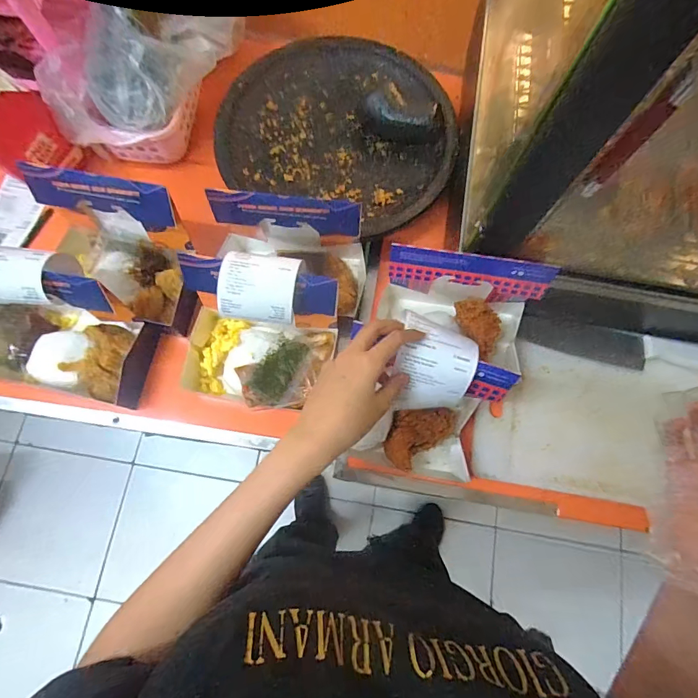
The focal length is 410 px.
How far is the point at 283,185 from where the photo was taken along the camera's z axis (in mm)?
613

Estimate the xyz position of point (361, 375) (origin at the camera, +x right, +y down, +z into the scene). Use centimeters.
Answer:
(1.1, 2.3, 35.6)

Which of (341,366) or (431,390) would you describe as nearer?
(341,366)

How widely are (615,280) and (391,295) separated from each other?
27.4 centimetres

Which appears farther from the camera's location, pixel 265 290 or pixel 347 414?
pixel 265 290

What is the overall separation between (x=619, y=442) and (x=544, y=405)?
0.10 m

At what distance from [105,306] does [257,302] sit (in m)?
0.18

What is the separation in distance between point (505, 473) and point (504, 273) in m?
0.26

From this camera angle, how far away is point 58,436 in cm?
151.0

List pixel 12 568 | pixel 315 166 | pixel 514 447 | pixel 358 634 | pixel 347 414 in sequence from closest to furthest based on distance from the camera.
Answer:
pixel 358 634
pixel 347 414
pixel 514 447
pixel 315 166
pixel 12 568

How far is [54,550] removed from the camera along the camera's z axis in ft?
4.56

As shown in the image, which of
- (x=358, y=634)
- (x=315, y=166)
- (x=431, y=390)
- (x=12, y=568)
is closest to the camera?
(x=358, y=634)

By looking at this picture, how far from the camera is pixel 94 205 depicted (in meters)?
0.50

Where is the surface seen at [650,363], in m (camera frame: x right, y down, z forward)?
(0.417, 0.020, 0.566)

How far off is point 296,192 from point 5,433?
149.7 cm

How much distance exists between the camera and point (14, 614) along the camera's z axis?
1.32 meters

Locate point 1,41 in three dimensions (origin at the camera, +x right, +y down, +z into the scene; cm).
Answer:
(-59.0, -52.2, 69.7)

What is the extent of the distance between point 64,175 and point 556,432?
2.255 feet

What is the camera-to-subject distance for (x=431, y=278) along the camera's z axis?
1.559 feet

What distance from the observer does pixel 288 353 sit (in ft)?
1.75

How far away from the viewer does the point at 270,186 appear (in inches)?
23.97

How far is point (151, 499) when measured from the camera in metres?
1.41

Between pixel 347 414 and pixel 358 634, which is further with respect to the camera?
pixel 347 414
